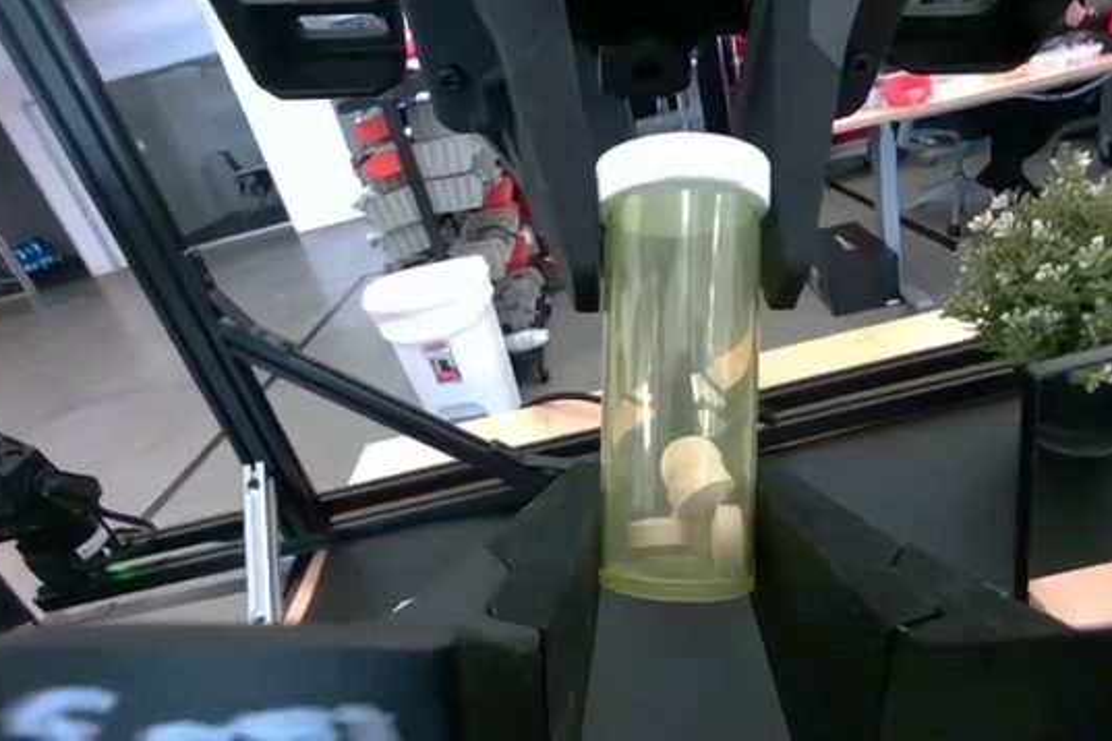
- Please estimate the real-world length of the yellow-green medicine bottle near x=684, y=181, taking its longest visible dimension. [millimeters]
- 69 millimeters.
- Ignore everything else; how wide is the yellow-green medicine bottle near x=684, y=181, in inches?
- 0.9 inches.
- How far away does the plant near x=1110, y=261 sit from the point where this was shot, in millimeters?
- 404 millimeters.
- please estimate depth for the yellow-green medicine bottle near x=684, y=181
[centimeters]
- 10.1 centimeters.
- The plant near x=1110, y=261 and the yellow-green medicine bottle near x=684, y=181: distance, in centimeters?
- 42.6 centimeters.
